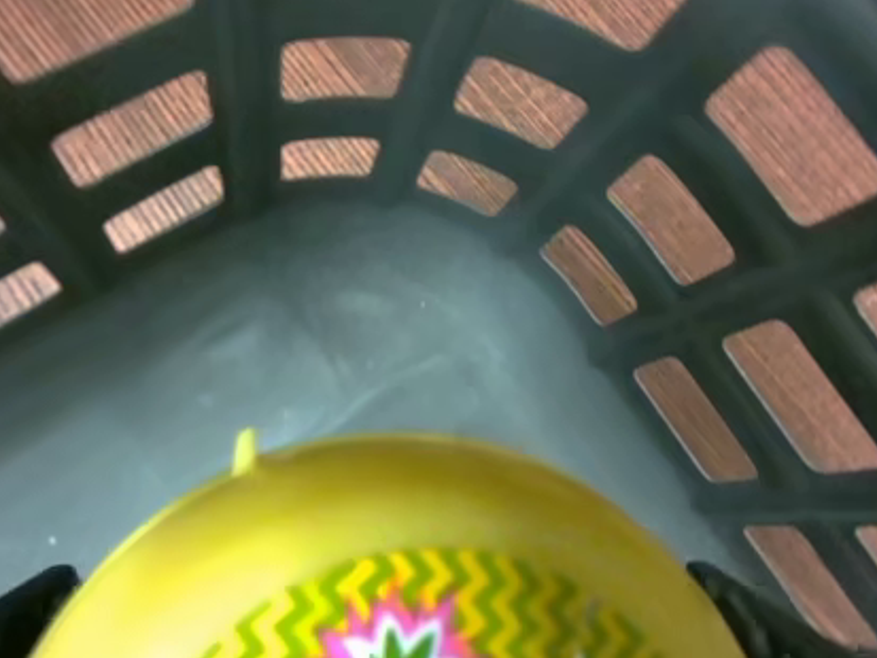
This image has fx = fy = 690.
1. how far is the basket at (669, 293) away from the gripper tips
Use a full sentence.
The gap from the gripper tips to the basket at (669, 293) is around 6.6 cm.
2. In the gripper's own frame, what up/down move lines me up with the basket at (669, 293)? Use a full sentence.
The up/down move of the end effector in its own frame that lines it up with the basket at (669, 293) is 3.3 cm up.
